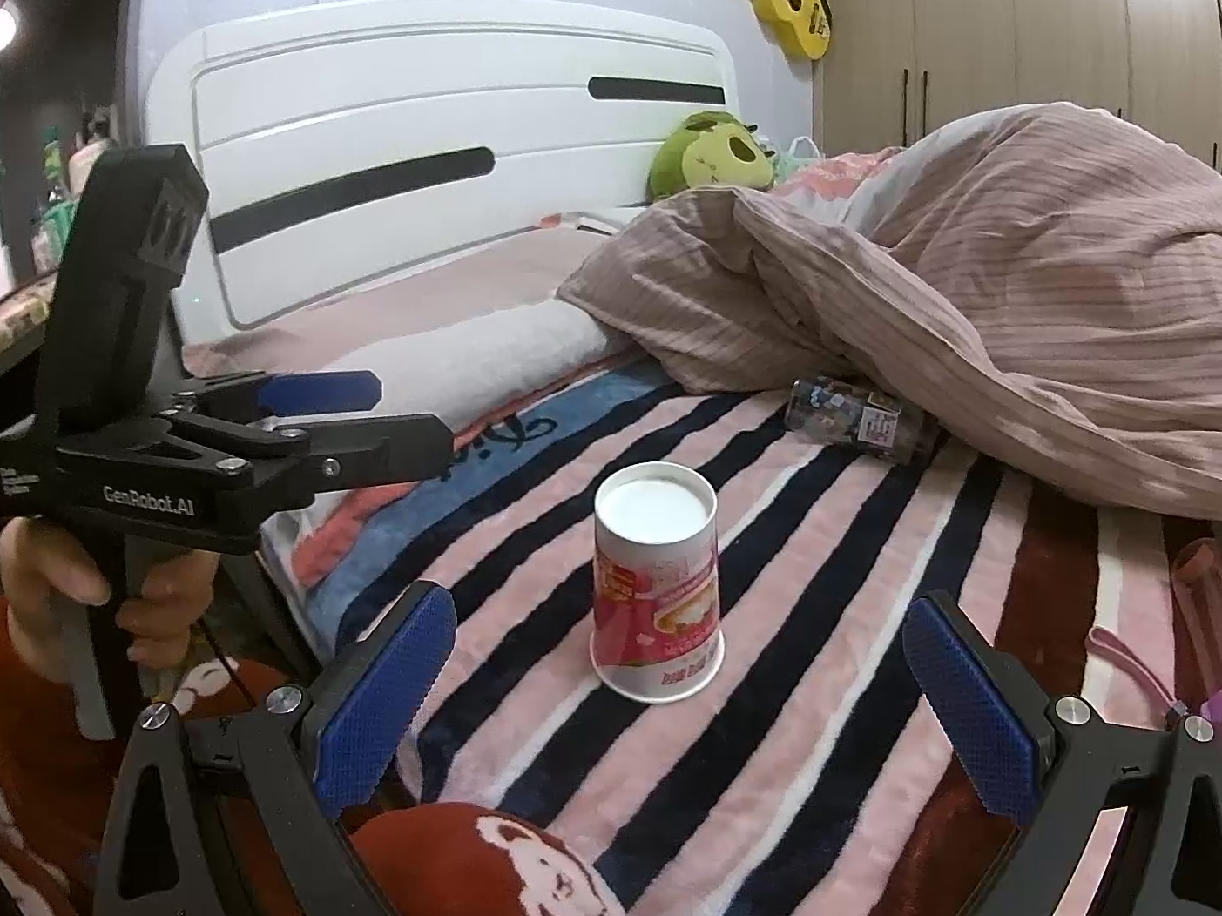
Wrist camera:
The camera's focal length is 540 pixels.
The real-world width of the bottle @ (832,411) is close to 6.0 centimetres.
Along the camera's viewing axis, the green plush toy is 115.3 centimetres out.
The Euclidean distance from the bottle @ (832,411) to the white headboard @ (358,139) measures 81.1 centimetres.
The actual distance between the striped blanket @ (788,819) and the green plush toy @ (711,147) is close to 128.9 centimetres.
